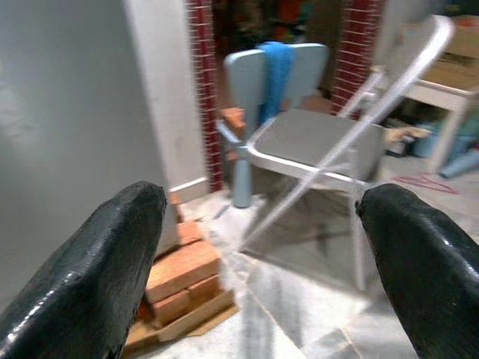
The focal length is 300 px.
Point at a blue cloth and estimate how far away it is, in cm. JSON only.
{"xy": [280, 54], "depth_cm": 96.9}
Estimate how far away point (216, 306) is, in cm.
90.0
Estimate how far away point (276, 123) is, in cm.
103.3
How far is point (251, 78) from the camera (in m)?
1.000
